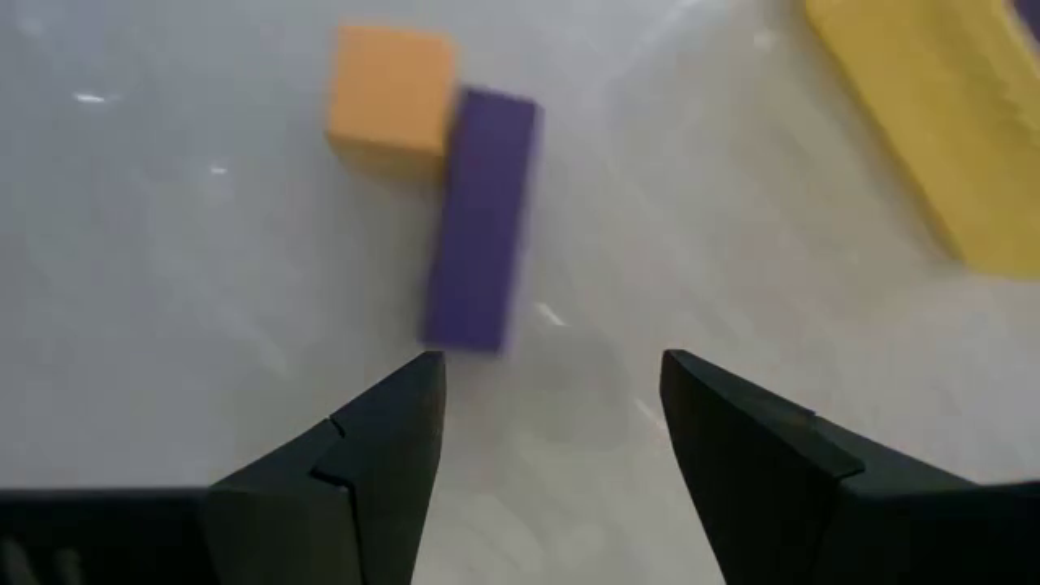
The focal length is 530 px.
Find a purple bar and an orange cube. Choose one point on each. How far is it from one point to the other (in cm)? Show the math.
Purple bar: at (481, 215), depth ≈ 14.6 cm
Orange cube: at (390, 90), depth ≈ 13.4 cm
Difference across the image ≈ 3.8 cm
Depth difference = 14.6 - 13.4 = 1.2 cm
Distance = √(difference across the image² + depth difference²) = √(3.8² + 1.2²) = 4.0 cm
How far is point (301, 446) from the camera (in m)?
0.066
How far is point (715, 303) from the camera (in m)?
0.171
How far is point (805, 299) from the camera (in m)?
0.175
